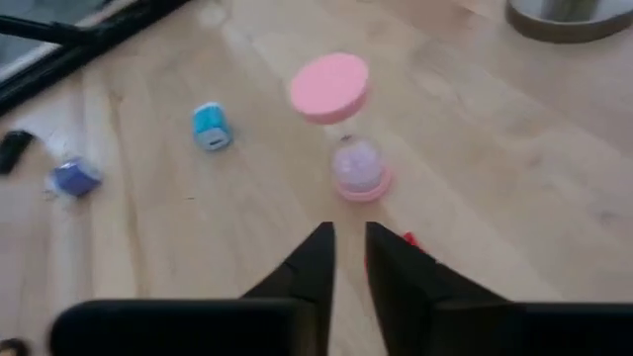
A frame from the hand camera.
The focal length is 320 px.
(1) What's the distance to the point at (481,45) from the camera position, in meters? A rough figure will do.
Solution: 0.28 metres.
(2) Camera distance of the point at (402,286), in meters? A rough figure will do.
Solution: 0.07 metres.
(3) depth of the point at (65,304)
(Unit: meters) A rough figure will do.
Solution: 0.27 metres.
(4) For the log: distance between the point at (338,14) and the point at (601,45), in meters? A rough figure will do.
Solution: 0.25 metres.
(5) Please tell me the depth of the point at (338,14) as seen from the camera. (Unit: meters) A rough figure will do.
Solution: 0.37 metres.
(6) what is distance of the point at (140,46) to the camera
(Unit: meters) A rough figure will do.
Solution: 0.49 metres.
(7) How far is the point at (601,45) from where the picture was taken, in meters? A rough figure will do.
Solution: 0.24 metres.
